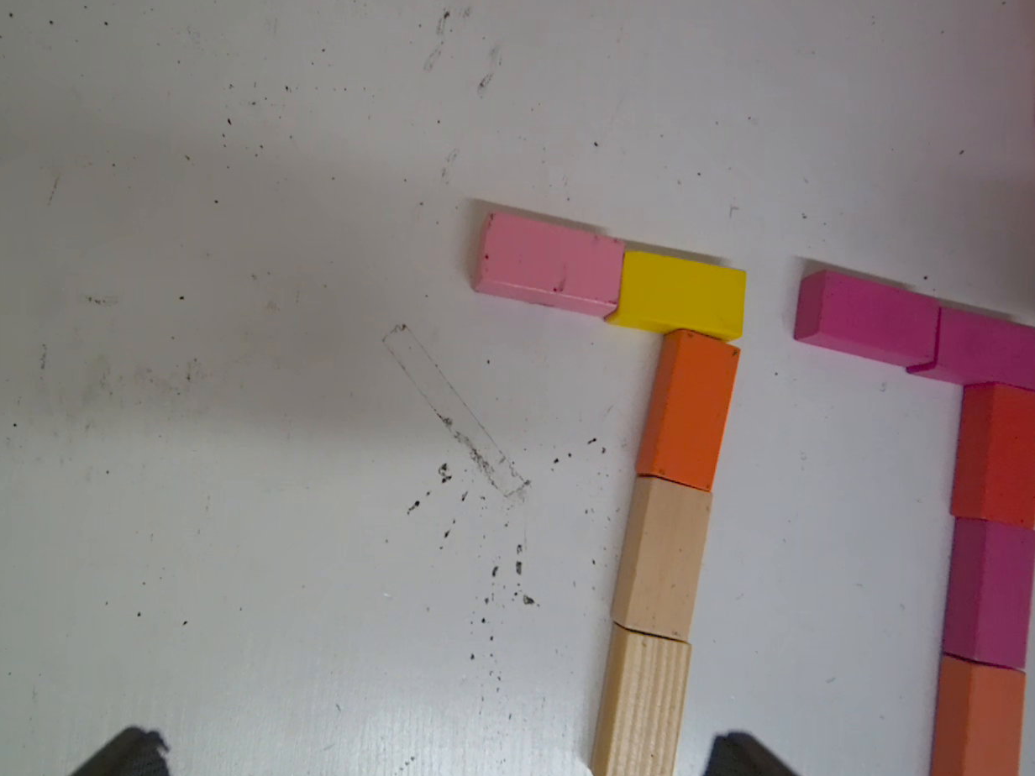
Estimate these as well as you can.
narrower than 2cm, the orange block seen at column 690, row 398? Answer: nope
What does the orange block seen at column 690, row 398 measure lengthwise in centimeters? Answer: approximately 6.0cm
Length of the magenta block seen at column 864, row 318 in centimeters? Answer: approximately 6.3cm
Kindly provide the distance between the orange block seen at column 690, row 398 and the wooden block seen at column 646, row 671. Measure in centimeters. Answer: approximately 10.8cm
